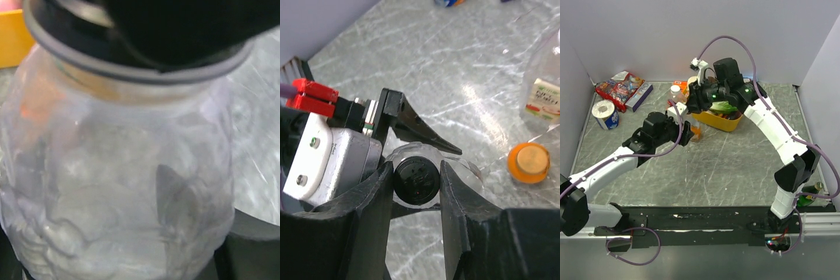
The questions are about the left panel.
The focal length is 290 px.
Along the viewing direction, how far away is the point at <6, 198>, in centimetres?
7.8 cm

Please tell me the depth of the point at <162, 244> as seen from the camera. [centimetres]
7.3 cm

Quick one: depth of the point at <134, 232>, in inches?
2.8 in

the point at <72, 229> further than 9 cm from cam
no

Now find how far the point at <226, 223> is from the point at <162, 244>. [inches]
0.7 in

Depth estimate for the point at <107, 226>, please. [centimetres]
7.1 cm

